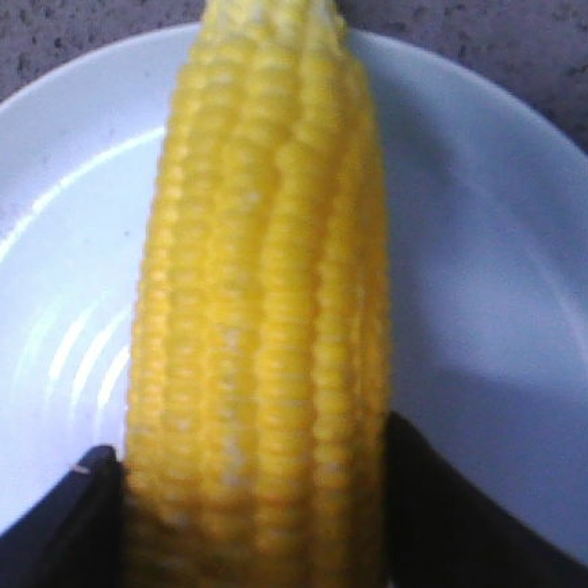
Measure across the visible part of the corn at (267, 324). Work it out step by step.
Physical span ≈ 4.2 cm
Endpoints: (134, 322), (387, 327)
Span in pixels = √((387 − 134)² + (327 − 322)²) = 253 px
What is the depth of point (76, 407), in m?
0.16
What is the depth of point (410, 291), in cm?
15.0
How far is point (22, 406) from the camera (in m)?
0.17
